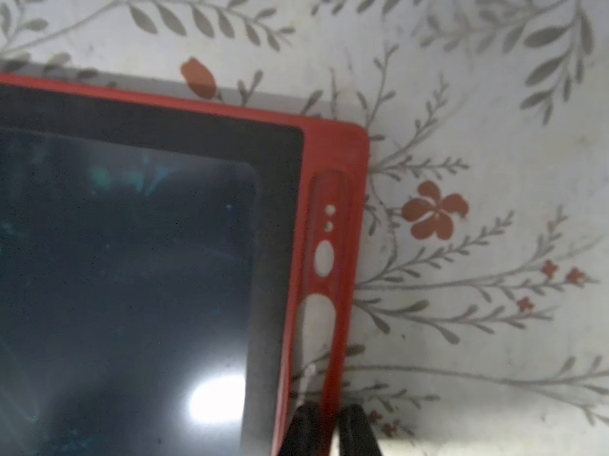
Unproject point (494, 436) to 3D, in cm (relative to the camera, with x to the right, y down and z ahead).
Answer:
(5.3, 5.5, 8.7)

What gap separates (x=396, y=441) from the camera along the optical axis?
9.2cm

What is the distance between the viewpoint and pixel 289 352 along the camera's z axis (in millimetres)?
91

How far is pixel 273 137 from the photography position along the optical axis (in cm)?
8.0

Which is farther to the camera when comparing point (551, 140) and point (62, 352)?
point (62, 352)

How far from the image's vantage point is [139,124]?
84 millimetres

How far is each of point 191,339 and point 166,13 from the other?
75 mm

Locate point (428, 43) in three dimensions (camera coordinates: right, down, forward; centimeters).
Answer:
(2.8, -3.8, 7.3)

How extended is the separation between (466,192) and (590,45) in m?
0.038

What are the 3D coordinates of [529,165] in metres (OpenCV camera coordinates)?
(0.053, -0.014, 0.074)

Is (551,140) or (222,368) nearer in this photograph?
(551,140)

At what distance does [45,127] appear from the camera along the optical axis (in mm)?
88

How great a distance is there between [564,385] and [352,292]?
0.061m

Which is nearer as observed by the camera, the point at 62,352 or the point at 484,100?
the point at 484,100

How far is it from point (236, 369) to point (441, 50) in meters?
0.091

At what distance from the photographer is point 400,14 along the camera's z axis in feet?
0.238

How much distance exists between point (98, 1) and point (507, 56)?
0.093m

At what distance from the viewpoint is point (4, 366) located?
0.104 meters

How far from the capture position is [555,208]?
0.244 feet

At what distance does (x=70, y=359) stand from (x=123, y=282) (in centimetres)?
2.9

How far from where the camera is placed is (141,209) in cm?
8.8
